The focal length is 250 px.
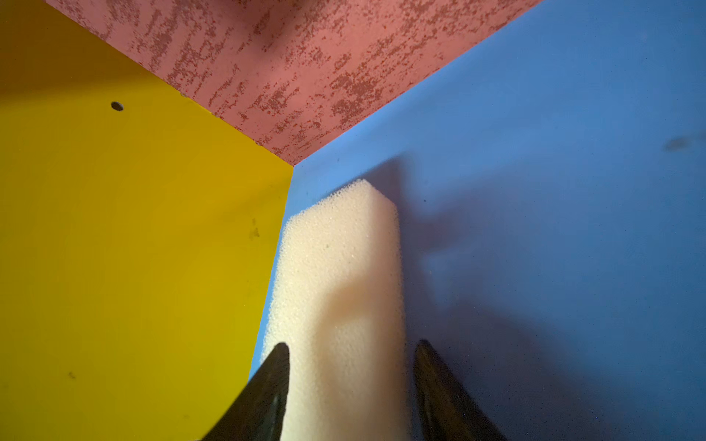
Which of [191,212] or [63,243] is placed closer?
[63,243]

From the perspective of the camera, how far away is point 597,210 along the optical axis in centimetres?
7.8

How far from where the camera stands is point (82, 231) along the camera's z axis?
12.9 cm

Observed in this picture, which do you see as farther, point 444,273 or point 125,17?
point 125,17

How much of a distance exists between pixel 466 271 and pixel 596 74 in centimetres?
8.4

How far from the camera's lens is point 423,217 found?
12.2 centimetres

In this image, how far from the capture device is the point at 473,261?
0.099m

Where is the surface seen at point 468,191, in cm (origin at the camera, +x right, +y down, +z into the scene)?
(5.4, -0.9, 11.1)

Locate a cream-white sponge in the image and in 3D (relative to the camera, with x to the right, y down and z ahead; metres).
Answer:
(340, 286), at (-0.003, 0.030, 0.112)

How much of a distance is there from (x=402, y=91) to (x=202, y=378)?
29.8 cm

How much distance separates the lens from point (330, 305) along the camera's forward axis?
0.367 ft

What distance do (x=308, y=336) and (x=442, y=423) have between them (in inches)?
2.45

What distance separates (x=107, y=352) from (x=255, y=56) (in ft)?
0.840

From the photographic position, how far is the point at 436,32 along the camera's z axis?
226mm

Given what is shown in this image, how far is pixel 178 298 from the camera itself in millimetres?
152

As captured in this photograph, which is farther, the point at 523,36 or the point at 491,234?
the point at 523,36

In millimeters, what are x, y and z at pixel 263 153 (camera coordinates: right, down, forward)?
(-77, -52, 226)

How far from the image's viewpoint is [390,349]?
0.318 feet
